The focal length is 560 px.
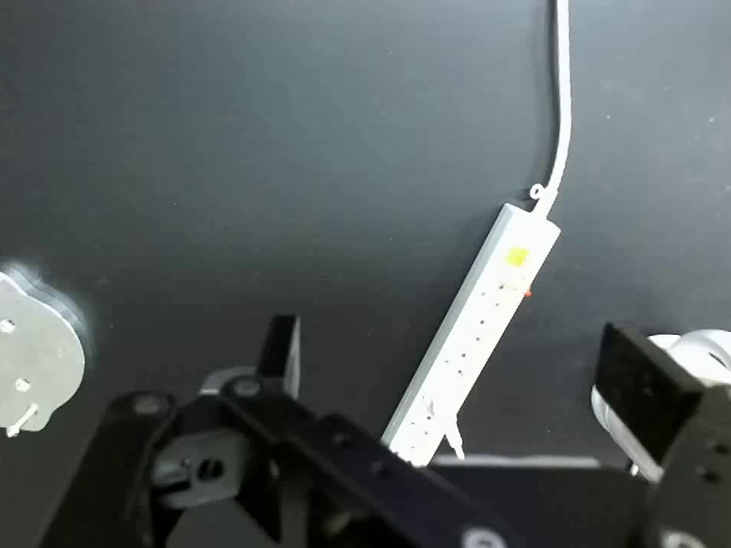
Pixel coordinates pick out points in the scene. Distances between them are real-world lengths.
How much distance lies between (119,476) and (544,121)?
1.750ft

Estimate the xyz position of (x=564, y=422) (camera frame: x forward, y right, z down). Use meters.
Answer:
(0.662, 0.233, 0.175)

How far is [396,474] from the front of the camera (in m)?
0.084

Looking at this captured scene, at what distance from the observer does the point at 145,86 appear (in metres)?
0.517

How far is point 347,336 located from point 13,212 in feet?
1.199

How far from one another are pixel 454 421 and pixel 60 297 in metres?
0.451

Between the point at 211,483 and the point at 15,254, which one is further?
the point at 15,254

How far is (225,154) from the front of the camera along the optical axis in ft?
1.775

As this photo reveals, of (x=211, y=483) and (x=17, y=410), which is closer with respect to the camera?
(x=211, y=483)

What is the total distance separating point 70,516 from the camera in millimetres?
79

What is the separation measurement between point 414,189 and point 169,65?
259 mm

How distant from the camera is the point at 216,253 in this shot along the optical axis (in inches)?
22.62

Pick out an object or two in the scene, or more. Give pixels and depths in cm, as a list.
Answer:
- switch (518, 256): 55.8 cm
- grey metal plate (9, 351): 58.7 cm

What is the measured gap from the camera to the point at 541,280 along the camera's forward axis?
1.967ft

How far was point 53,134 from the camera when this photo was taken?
1.733ft

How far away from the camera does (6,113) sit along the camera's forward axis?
0.520m

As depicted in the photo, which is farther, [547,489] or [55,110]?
[55,110]

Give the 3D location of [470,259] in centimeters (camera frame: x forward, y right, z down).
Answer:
(58.8, 11.0, -1.5)
